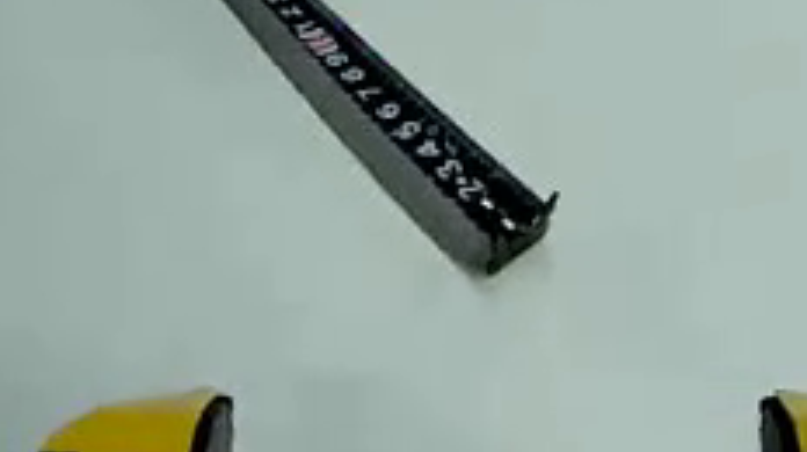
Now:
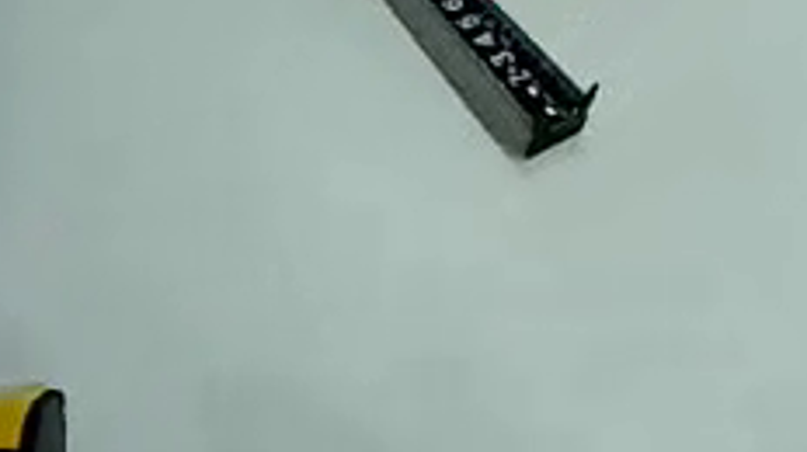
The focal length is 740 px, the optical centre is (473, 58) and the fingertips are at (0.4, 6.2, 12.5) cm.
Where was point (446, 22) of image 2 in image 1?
[383, 133]
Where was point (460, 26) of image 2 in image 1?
[399, 135]
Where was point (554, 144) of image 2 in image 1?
[515, 258]
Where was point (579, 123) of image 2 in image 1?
[539, 234]
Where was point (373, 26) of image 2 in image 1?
[304, 136]
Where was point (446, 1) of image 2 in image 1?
[381, 108]
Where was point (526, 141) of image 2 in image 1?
[484, 259]
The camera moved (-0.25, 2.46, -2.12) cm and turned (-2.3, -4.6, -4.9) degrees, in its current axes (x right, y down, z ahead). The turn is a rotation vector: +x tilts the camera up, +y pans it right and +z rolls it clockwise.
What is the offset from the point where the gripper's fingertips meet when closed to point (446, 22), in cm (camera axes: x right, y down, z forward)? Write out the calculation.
In image 1: (383, 133)
Lens distortion: small
With the camera's turn undone = (383, 133) rotated by (2.3, 4.6, 4.9) degrees = (438, 97)
Shift in y = 97 − 22 = 75 px
Pixels from centre = 97 − 58 = 39 px
Depth = (focal length × move down − pixels from centre × move ahead) / shift = (740 × 2.46 − 39 × (-2.12)) / 75 = (1820.4 − (-82.68)) / 75 = 1903.08 / 75 = 25.4 cm
Right of the camera = (x − centre x) × depth / focal length = (446 − 473) × 25.4 / 740 = -0.9 cm
Down from the camera = (y − centre y) × depth / focal length = (22 − 58) × 25.4 / 740 = -1.2 cm
Offset = (right, down, depth) − fingertips = (-0.9, -1.2, 25.4) − (0.4, 6.2, 12.5) = (-1.3, -7.4, 12.9) cm
Between the fingers? no
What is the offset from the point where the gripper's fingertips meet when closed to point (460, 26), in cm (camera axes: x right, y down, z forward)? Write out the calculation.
In image 1: (399, 135)
Lens distortion: small
With the camera's turn undone = (399, 135) rotated by (2.3, 4.6, 4.9) degrees = (454, 101)
Shift in y = 101 − 26 = 75 px
Pixels from centre = 101 − 58 = 43 px
Depth = (focal length × move down − pixels from centre × move ahead) / shift = (740 × 2.46 − 43 × (-2.12)) / 75 = (1820.4 − (-91.16)) / 75 = 1911.56 / 75 = 25.5 cm
Right of the camera = (x − centre x) × depth / focal length = (460 − 473) × 25.5 / 740 = -0.4 cm
Down from the camera = (y − centre y) × depth / focal length = (26 − 58) × 25.5 / 740 = -1.1 cm
Offset = (right, down, depth) − fingertips = (-0.4, -1.1, 25.5) − (0.4, 6.2, 12.5) = (-0.8, -7.3, 13.0) cm
Between the fingers? no
